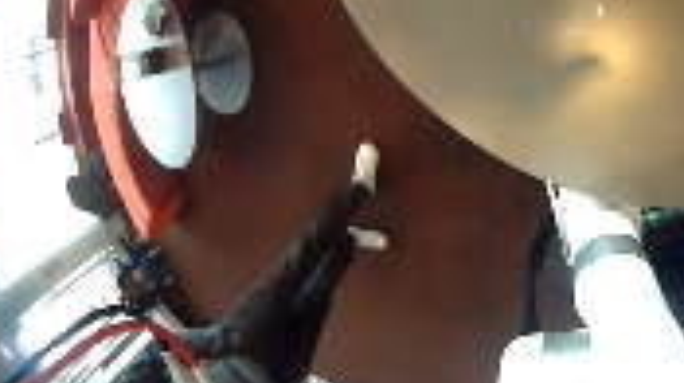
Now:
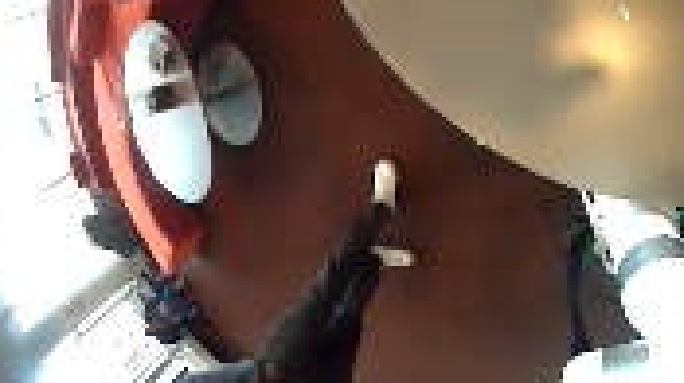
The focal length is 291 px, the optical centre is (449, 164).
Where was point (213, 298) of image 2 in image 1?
[188, 268]
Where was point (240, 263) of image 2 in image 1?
[216, 235]
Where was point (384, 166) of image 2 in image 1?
[366, 148]
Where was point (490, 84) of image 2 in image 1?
[470, 72]
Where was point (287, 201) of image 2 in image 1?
[268, 175]
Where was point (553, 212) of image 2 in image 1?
[527, 213]
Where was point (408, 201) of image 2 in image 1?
[387, 185]
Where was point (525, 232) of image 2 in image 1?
[501, 227]
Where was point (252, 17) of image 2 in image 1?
out of view
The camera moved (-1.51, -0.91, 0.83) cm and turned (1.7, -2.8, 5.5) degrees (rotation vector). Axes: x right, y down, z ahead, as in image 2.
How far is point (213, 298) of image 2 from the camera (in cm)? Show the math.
Same point in image 1: (188, 268)
Lens distortion: too large to triangulate
Depth by eye ≈ 264.4 cm
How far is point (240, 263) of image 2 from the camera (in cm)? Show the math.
Same point in image 1: (216, 235)
Lens distortion: too large to triangulate
Depth by eye ≈ 207.5 cm
